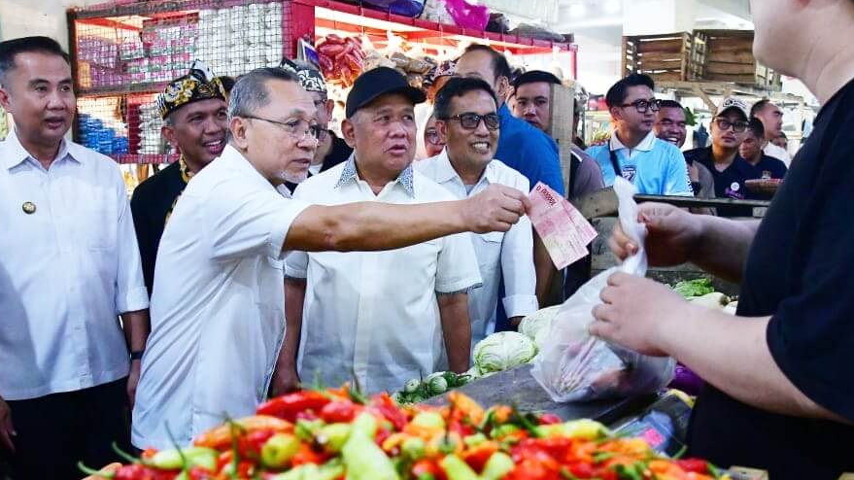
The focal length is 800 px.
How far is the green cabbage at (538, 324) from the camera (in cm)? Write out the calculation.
Endpoints: (559, 305), (534, 345)
Actual size ≈ 18.9 cm
Size in the image = √((559 - 534)² + (345 - 305)²) = 47 px
Distance from the camera = focal length · actual size / size in the image = 800 · 18.9 / 47 = 321.7 cm
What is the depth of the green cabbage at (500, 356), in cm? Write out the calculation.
Endpoints: (472, 360), (534, 344)
Actual size ≈ 23.1 cm
Size in the image = √((534 - 472)² + (360 - 344)²) = 64 px
Distance from the camera = focal length · actual size / size in the image = 800 · 23.1 / 64 = 288.8 cm
